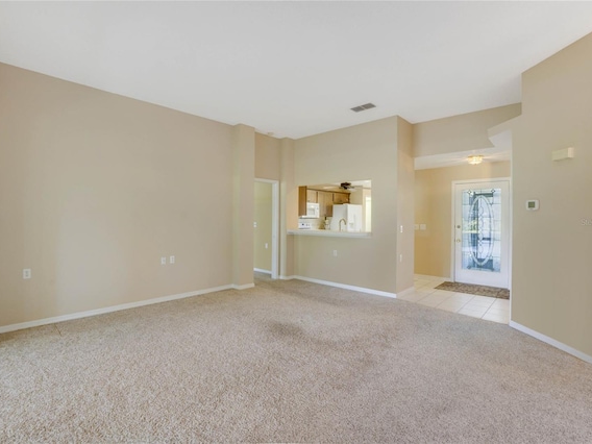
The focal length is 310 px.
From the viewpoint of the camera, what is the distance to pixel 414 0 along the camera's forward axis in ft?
7.84

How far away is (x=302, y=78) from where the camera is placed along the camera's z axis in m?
3.68

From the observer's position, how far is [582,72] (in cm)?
301

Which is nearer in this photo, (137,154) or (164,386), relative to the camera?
(164,386)

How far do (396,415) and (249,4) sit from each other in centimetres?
317

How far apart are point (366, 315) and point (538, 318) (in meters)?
1.86

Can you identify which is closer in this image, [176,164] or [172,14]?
[172,14]

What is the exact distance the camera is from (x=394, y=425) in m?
1.94

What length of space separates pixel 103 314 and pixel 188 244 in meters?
1.52

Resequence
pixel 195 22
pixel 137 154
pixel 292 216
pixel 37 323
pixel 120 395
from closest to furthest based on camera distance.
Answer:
pixel 120 395
pixel 195 22
pixel 37 323
pixel 137 154
pixel 292 216

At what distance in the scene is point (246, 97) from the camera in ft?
13.9

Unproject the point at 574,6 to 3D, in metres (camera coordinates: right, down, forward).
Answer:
(2.20, -1.70, 2.52)

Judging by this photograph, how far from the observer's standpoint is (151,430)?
1823mm

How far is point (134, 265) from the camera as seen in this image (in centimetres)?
433

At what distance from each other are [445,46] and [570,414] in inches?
124

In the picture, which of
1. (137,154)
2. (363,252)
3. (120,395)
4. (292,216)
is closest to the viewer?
(120,395)

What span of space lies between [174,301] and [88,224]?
1639 millimetres

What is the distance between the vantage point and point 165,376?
2461 millimetres

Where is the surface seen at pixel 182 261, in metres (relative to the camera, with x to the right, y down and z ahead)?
(-1.83, 0.63, 4.90)

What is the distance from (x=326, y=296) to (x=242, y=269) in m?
1.58

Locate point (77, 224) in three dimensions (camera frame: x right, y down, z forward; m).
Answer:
(-2.77, 0.03, 3.79)

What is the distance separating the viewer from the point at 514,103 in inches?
176

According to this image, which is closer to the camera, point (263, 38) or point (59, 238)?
point (263, 38)
